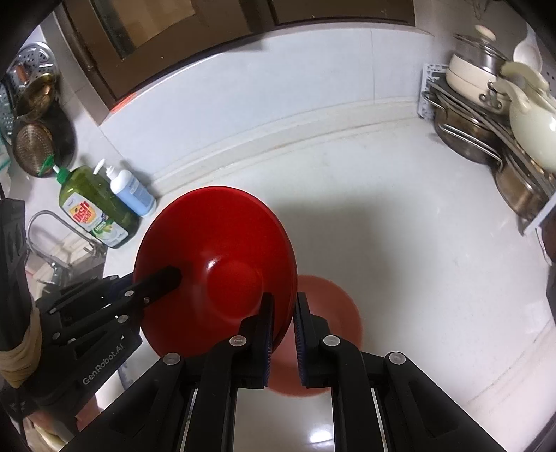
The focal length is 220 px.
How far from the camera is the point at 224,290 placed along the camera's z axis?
0.521 feet

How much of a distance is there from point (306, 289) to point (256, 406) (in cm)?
17.2

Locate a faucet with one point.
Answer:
(64, 219)

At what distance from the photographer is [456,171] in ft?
1.02

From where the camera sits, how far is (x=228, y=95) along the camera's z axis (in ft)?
1.13

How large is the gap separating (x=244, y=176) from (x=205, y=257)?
292 mm

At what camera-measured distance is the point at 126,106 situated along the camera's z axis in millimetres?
290

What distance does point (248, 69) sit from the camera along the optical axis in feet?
1.02

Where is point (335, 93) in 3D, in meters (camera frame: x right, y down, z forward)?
(0.116, -0.276, 0.376)

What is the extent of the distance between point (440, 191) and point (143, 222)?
0.62 m

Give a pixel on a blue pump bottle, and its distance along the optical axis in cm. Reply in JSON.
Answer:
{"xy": [133, 193], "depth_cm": 38.4}

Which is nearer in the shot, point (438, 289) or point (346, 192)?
point (438, 289)

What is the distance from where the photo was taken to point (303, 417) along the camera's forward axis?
18.0cm

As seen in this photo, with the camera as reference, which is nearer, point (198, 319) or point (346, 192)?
point (198, 319)

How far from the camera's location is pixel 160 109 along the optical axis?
0.33 meters

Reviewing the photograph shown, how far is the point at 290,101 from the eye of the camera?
379 millimetres

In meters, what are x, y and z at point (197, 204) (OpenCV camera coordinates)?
(-0.053, -0.014, 0.138)

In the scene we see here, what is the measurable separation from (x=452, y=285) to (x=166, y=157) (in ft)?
1.86

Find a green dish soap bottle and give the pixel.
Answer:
(93, 209)
